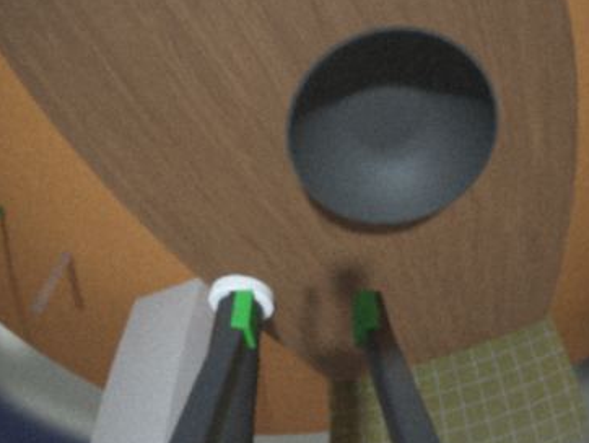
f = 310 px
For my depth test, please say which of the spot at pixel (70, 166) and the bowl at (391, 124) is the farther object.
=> the spot at pixel (70, 166)
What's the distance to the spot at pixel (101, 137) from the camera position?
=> 27.0 cm
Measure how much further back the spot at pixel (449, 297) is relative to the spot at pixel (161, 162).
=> 13.1 cm
